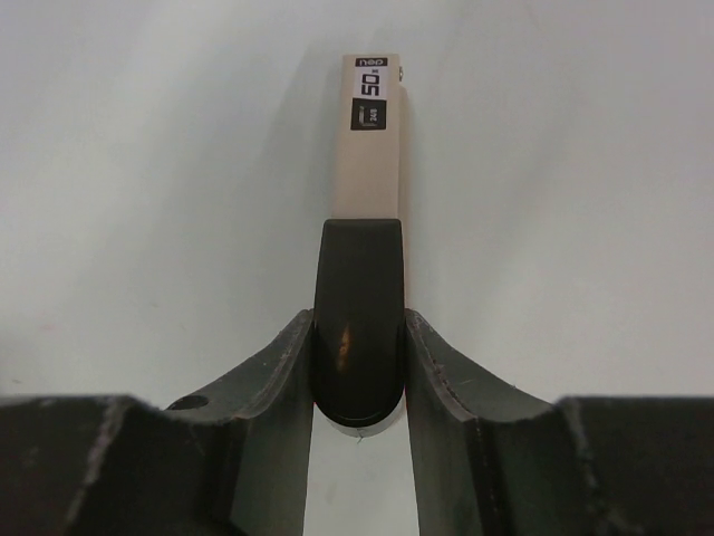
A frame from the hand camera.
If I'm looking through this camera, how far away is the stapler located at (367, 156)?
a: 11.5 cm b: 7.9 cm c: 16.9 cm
c
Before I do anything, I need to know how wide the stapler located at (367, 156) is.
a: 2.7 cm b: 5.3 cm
a
